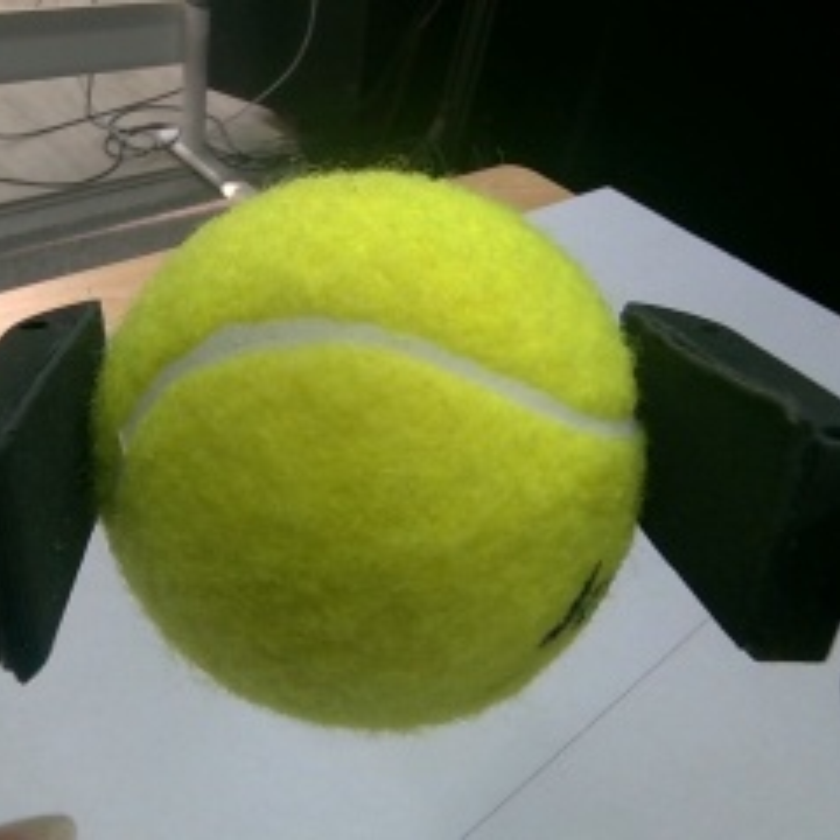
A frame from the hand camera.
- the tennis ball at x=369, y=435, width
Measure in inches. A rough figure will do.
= 3
